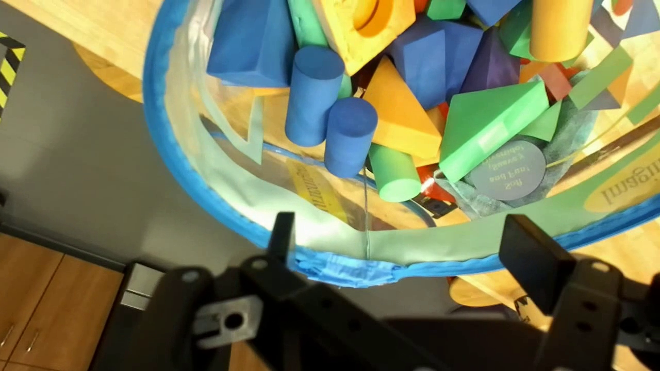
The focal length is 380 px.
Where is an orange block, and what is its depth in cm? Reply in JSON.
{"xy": [406, 130], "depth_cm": 30.8}
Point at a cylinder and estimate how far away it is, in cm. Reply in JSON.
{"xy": [317, 73], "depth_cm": 27.2}
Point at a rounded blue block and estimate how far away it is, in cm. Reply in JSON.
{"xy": [353, 116], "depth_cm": 29.2}
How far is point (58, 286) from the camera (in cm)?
210.2
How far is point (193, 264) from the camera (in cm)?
244.3
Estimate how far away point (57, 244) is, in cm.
220.2
